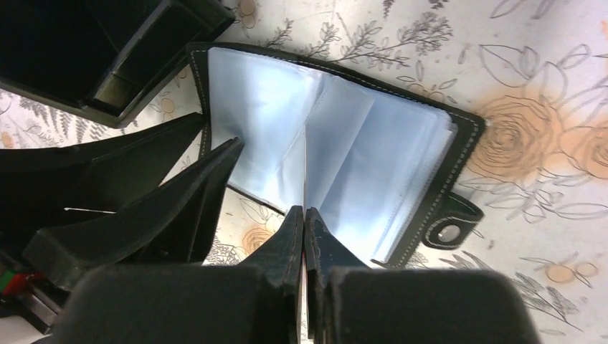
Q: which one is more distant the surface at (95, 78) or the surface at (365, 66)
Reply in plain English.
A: The surface at (95, 78).
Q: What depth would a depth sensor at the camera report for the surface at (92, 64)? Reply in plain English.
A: Looks like 7.9 inches.
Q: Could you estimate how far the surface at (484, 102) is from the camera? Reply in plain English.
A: Roughly 5.7 inches from the viewpoint.
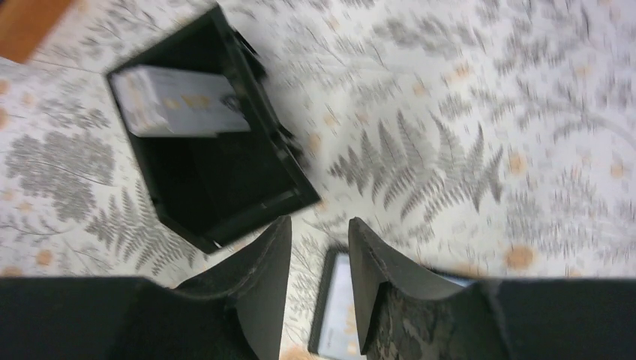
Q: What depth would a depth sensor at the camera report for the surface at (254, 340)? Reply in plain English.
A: Looks like 2.9 inches.
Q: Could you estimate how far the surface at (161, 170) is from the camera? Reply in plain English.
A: Roughly 11.0 inches from the viewpoint.
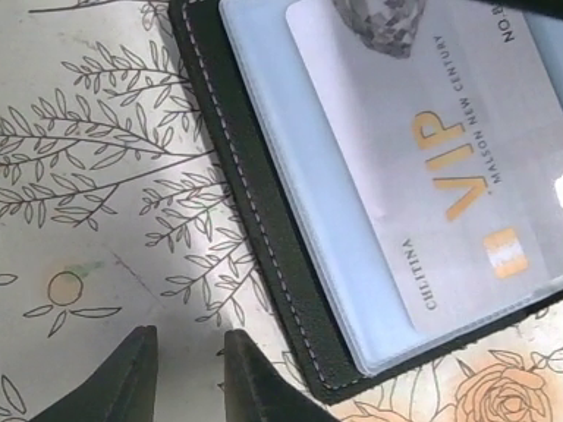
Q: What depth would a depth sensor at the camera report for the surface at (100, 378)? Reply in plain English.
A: Looks like 4.1 inches.
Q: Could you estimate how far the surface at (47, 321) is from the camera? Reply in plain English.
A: Roughly 5.6 inches from the viewpoint.
